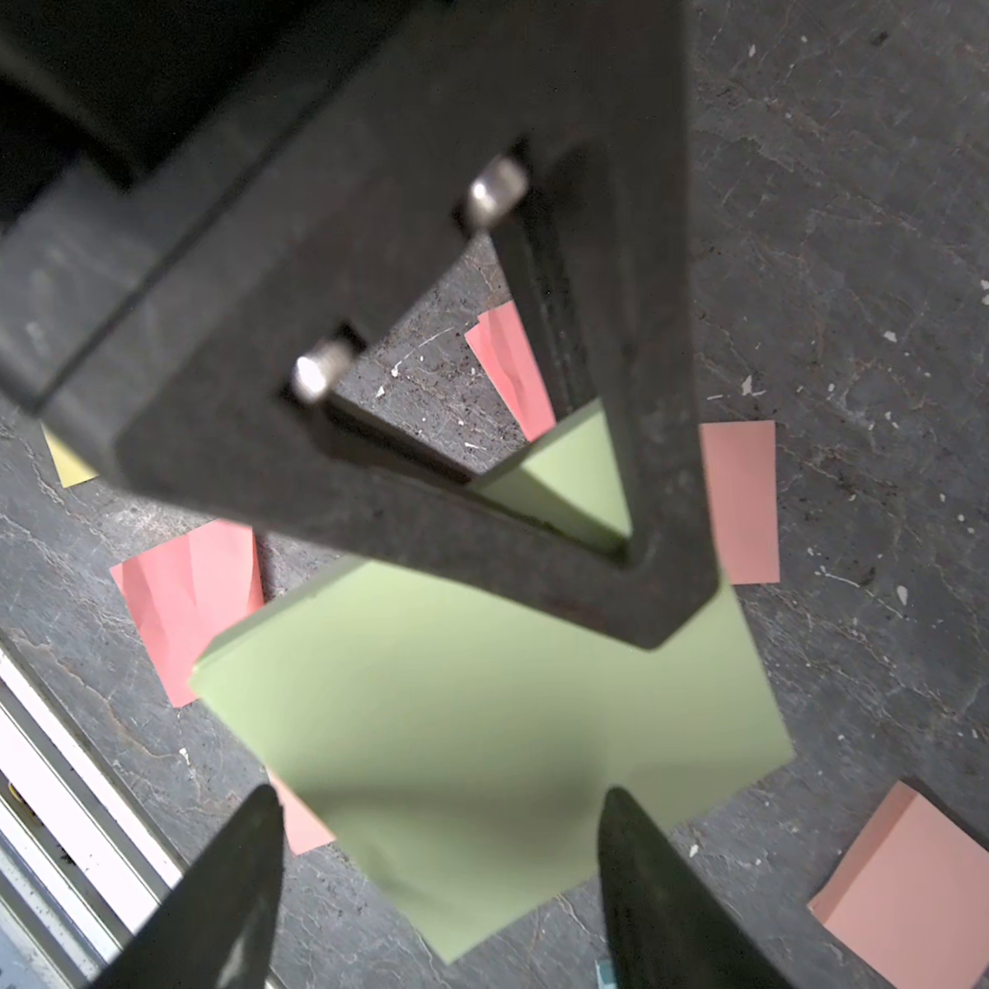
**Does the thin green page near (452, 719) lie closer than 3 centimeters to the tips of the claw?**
Yes.

